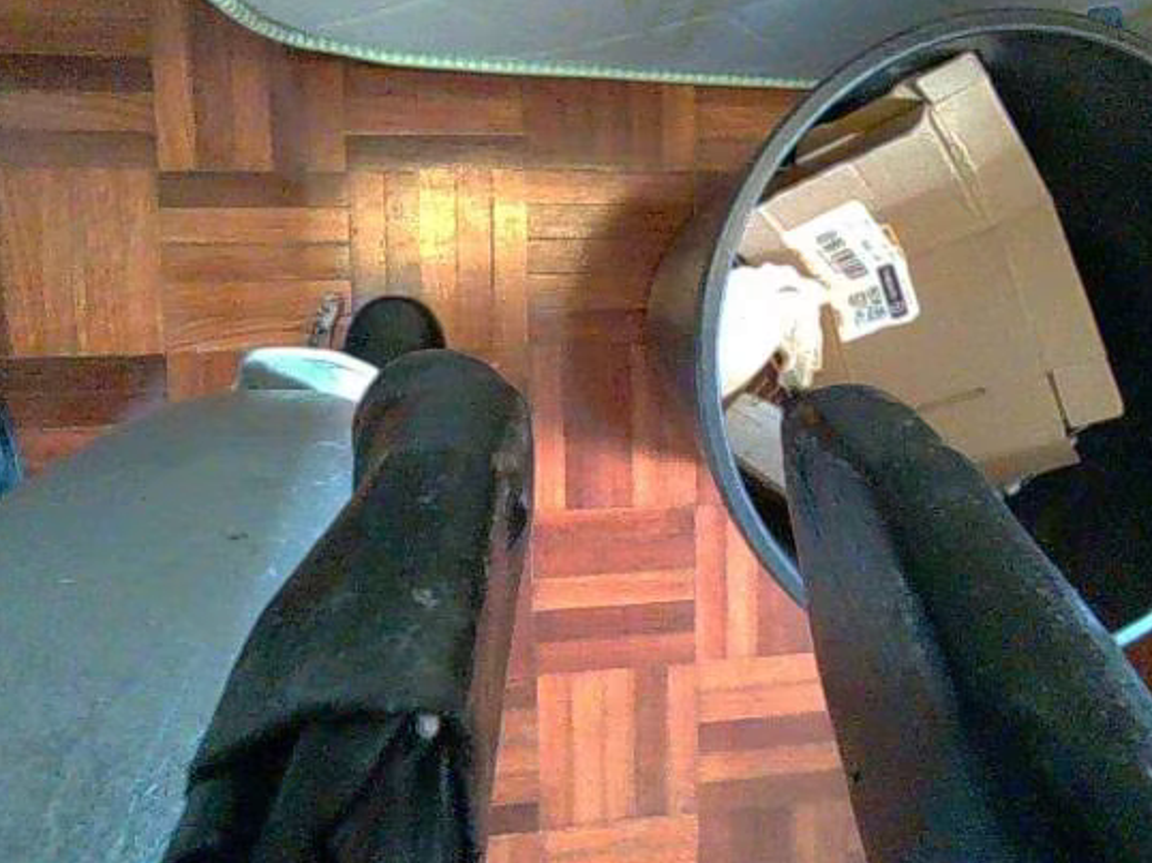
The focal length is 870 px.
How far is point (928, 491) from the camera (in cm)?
7.3
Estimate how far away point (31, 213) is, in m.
0.568
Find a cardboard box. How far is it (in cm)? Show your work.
Location: (998, 362)
Endpoints: (841, 120), (1023, 474)
Span in the image = √((1023 − 841)² + (474 − 120)²) = 398 px
True span ≈ 21.1 cm
Depth = focal length × true span ÷ span in the image = 870 × 21.1 ÷ 398 = 46.1 cm
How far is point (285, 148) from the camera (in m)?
0.592
